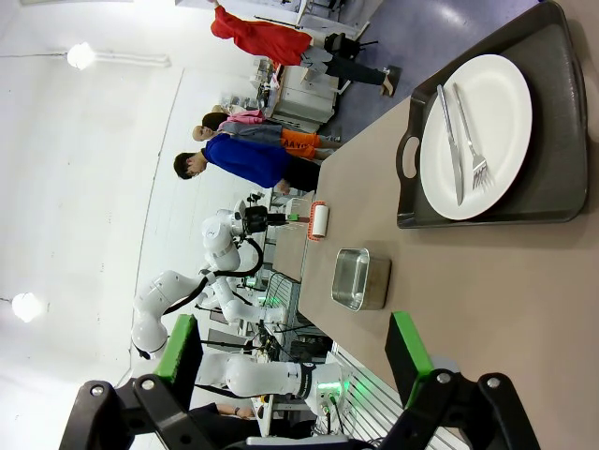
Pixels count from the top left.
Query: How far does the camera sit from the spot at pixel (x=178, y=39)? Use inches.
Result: 157.6 in.
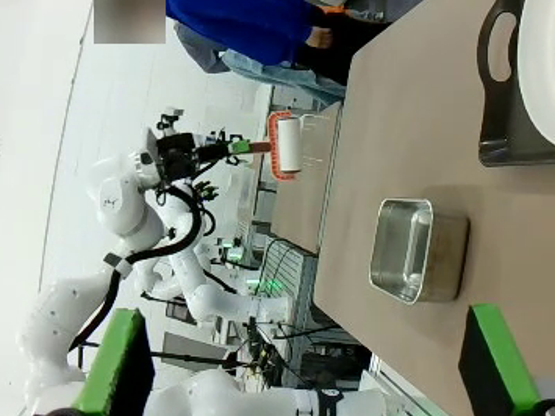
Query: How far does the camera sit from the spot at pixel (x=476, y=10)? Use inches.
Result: 27.8 in.
